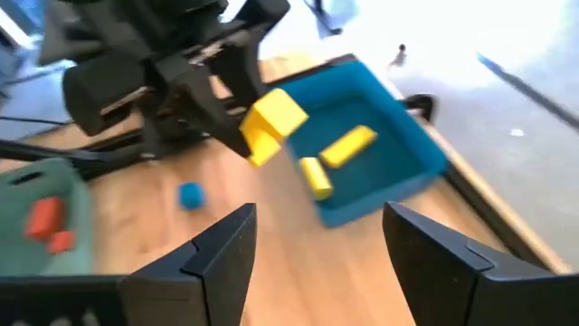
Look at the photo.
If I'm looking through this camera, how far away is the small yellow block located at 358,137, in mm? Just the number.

480

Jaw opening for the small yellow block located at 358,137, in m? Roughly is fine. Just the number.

0.04

